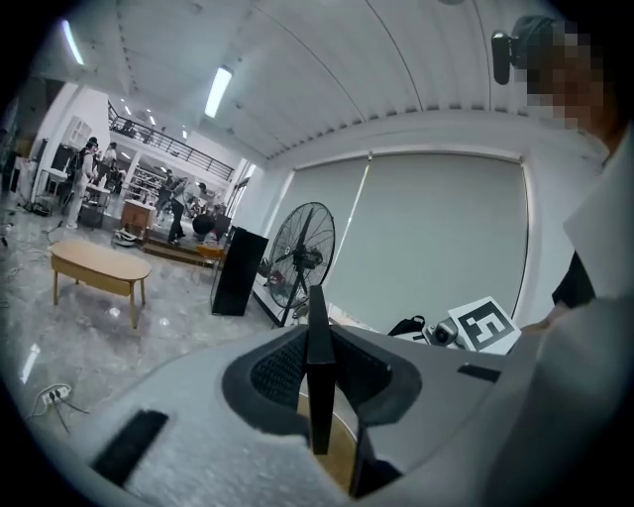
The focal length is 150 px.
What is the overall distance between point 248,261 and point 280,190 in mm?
1871

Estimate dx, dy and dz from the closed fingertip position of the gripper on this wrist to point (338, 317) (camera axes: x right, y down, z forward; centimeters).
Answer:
(24.3, 70.3, 150.5)

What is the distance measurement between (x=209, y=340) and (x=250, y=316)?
0.71 metres

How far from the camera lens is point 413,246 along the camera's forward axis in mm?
1221

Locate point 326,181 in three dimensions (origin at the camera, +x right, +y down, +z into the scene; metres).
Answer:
(0.159, -1.090, 2.211)

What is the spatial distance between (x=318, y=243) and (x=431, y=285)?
3.256ft

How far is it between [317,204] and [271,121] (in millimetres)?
2258

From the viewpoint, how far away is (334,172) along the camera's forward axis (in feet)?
7.04

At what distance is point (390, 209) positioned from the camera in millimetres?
1446

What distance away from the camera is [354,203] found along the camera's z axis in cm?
176.9

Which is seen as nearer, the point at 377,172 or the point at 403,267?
the point at 403,267

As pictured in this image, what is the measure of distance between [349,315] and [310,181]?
2187 millimetres

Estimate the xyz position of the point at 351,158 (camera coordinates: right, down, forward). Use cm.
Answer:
(51.2, -135.8, 196.3)

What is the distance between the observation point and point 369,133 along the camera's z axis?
1.55 m

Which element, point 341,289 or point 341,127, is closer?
point 341,289

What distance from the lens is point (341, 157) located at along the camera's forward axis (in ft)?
6.62

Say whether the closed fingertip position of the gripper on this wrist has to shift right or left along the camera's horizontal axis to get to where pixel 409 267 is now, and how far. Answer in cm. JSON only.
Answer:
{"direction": "right", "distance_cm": 82.1}

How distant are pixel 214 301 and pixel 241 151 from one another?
333.3 centimetres

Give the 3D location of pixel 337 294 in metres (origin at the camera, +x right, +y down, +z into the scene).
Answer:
(0.232, 0.480, 1.605)

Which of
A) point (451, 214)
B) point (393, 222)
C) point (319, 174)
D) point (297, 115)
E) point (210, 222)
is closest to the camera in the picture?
point (451, 214)

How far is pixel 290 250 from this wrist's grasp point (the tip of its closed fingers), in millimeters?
1011

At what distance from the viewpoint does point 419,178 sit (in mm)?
1298

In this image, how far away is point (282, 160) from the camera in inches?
118.49

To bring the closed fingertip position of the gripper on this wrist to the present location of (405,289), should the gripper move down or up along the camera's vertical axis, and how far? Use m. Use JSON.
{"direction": "down", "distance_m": 0.283}

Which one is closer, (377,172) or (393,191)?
(393,191)

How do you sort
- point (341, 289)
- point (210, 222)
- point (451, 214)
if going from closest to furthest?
1. point (451, 214)
2. point (341, 289)
3. point (210, 222)

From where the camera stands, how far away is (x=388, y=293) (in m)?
1.26
